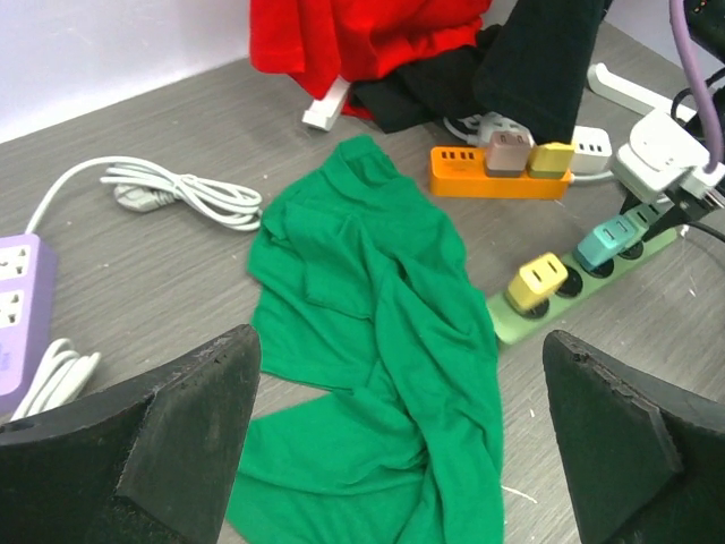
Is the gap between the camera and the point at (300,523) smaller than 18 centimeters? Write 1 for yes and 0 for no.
0

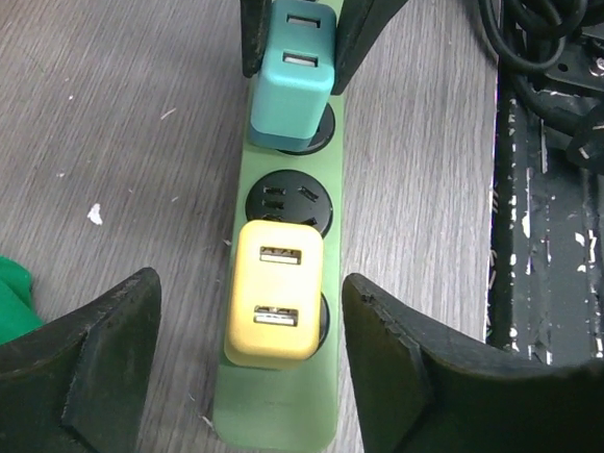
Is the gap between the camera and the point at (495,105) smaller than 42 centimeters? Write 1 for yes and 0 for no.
1

